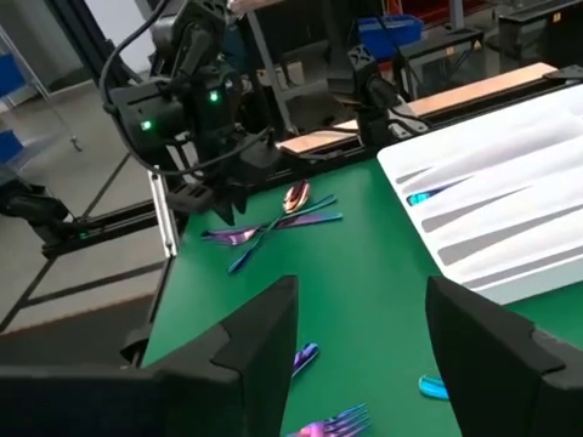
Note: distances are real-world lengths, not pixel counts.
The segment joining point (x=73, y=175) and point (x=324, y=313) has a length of 379 centimeters.
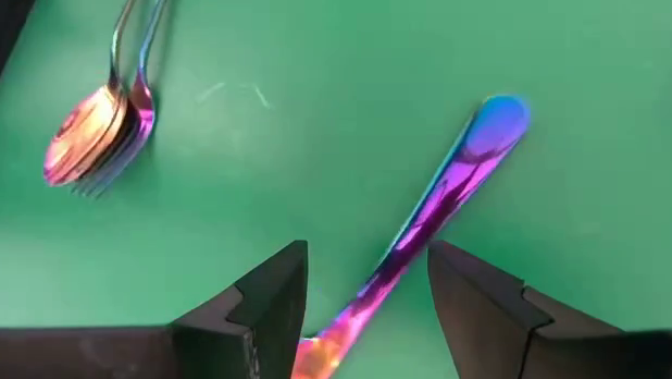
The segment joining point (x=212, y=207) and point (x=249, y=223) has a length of 2 centimeters.
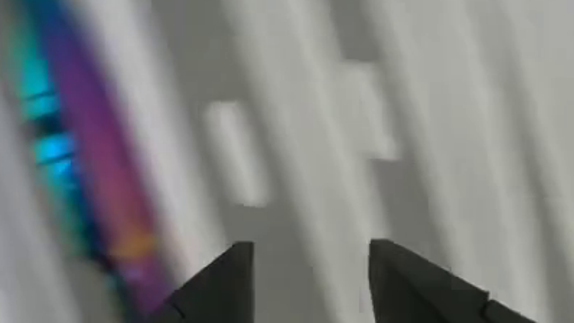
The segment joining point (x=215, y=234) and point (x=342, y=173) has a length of 6 centimeters.
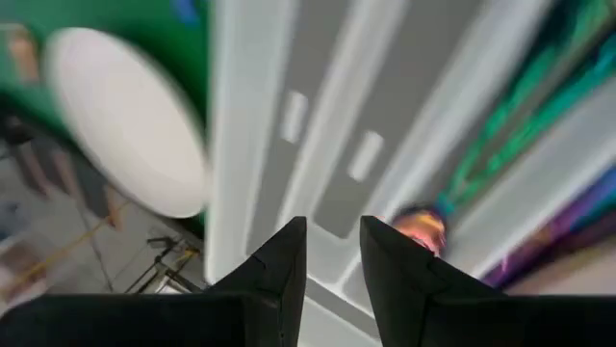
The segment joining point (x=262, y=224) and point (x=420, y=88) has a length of 20 centimeters.
